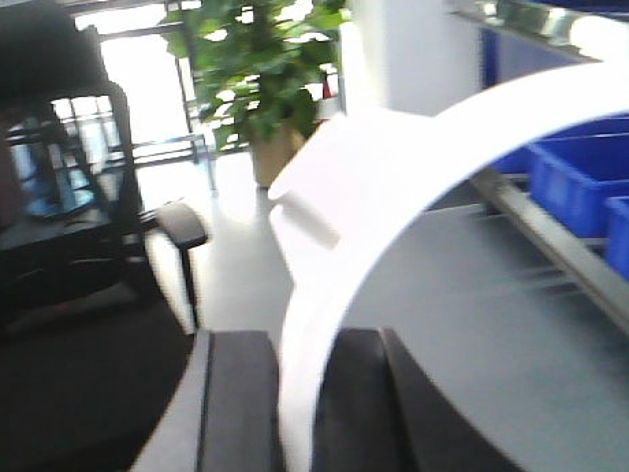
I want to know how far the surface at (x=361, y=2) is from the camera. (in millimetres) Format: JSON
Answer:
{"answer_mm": 2489}
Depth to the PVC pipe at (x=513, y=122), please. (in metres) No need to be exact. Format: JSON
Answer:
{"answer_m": 0.09}
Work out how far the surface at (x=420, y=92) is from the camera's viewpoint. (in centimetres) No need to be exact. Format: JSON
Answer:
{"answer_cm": 236}
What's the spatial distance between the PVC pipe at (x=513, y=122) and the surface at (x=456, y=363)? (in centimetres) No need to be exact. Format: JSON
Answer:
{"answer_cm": 178}
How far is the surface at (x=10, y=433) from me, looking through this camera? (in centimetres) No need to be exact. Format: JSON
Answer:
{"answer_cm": 120}
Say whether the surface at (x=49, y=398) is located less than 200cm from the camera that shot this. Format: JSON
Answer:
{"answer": true}
